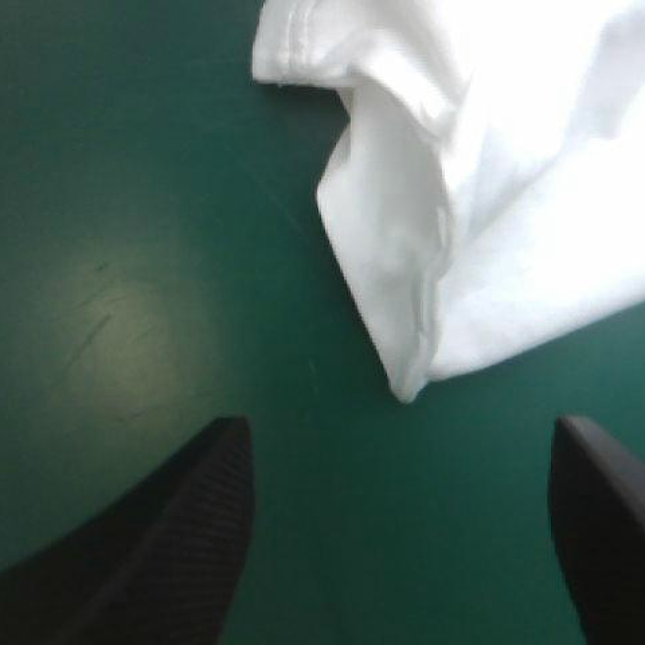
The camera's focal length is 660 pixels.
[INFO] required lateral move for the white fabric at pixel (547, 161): right
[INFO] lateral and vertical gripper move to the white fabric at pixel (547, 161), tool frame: 3.0 cm to the right and 4.7 cm up
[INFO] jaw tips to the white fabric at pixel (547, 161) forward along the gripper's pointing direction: 4.2 cm
